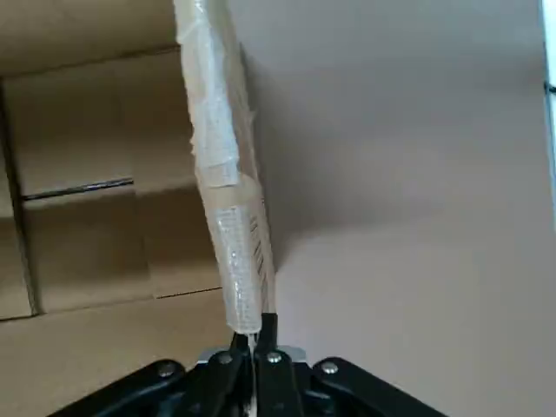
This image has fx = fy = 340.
Estimate the distance from the camera to the surface at (91, 309). Tell me briefly.

Roughly 324 mm.

Tell me how far into the scene the surface at (520, 210) sits, measured from the camera. Tell me briefly.

318 mm or so.

Quick one: depth of the surface at (165, 84)? Tell me briefly.

Around 317 mm.

camera distance: the surface at (327, 393) less than the surface at (29, 16)? (yes/no)

Yes

Need depth of the surface at (469, 307) from the camera. Tell me briefly.

321 mm or so.

